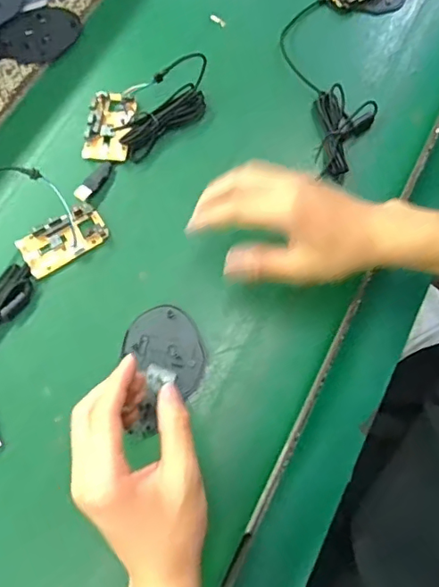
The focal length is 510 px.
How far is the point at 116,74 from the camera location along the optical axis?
0.558m

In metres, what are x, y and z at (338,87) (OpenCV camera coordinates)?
(0.126, -0.217, 0.519)

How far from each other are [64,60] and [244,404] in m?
0.421

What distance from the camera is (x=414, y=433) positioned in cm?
45.9

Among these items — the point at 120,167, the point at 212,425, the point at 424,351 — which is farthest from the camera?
the point at 424,351

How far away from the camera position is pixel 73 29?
57.4 cm

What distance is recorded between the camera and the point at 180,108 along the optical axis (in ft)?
1.703

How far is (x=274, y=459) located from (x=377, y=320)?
155 mm

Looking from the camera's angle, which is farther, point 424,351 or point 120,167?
point 424,351

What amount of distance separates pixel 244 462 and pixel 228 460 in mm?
14

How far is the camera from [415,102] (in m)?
0.548

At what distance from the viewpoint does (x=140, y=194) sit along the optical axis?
1.669 feet

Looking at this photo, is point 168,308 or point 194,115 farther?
point 194,115

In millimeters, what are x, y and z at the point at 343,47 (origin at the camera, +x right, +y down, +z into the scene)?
(142, -281, 560)

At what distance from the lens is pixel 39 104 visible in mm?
544

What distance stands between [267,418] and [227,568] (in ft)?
0.388

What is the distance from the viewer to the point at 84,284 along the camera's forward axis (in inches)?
19.45

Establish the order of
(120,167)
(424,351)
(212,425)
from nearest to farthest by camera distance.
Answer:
(212,425)
(120,167)
(424,351)

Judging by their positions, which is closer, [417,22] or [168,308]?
[168,308]

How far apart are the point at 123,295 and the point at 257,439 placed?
7.13 inches

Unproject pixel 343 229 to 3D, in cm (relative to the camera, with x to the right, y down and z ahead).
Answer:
(9.7, -5.0, 39.2)

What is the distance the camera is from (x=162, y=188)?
51.8cm

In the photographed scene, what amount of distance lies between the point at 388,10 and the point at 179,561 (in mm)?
613
